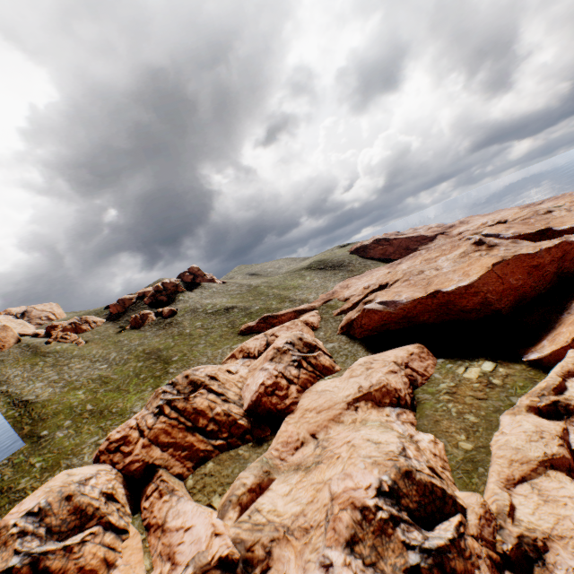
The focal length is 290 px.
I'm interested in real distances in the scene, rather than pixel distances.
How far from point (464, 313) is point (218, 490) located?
41.7 metres

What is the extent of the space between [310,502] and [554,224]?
2724 inches

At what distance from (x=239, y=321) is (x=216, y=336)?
6804 millimetres

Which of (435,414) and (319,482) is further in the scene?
(435,414)

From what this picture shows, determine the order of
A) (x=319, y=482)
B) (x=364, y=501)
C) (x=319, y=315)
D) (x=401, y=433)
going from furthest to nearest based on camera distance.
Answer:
(x=319, y=315) → (x=401, y=433) → (x=319, y=482) → (x=364, y=501)

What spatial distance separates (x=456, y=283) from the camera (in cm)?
4422

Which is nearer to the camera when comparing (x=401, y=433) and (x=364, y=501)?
(x=364, y=501)

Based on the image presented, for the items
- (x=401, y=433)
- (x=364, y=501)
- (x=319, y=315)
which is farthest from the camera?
(x=319, y=315)

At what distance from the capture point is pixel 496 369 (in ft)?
115

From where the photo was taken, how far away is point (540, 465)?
22.2m

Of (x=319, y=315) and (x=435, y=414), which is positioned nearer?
(x=435, y=414)

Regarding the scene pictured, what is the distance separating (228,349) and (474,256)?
51259 millimetres

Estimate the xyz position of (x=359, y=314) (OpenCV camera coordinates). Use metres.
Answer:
(12.36, 4.68, 49.12)

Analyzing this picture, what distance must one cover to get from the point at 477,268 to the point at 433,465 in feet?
108

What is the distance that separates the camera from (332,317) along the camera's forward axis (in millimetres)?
59375

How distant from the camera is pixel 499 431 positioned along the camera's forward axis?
27172 millimetres

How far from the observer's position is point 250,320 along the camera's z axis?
66.7 metres

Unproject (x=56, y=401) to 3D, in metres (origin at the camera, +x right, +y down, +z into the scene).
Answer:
(-37.27, 18.45, 46.31)

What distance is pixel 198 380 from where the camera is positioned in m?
38.2

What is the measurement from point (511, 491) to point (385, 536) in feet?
38.8

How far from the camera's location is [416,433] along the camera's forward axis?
2822cm

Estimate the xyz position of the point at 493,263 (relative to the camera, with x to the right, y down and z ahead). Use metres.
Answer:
(30.70, -3.53, 42.62)

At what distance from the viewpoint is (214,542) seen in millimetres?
21578
